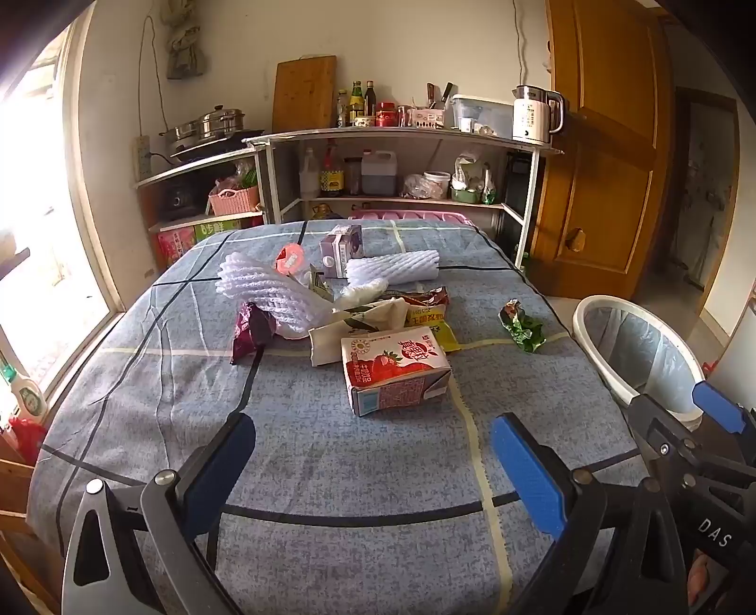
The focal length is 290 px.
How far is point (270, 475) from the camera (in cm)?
16.5
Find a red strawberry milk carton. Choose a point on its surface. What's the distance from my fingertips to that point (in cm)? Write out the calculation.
Where the fingertips would meet: at (374, 406), depth ≈ 13.1 cm
Red strawberry milk carton: at (390, 368), depth ≈ 20.2 cm
Ahead = object depth - fingertip depth = 20.2 - 13.1 = 7.1 cm
Right of the fingertips ≈ 1.1 cm
Down from the fingertips ≈ -0.9 cm
Straight-line distance = √(ahead² + right² + down²) = √(7.1² + 1.1² + (-0.9)²) = 7.2 cm
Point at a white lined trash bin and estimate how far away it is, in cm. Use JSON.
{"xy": [613, 340], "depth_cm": 36.0}
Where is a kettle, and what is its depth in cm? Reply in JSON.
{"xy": [531, 120], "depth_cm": 71.3}
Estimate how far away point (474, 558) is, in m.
0.12
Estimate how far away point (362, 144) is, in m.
1.18
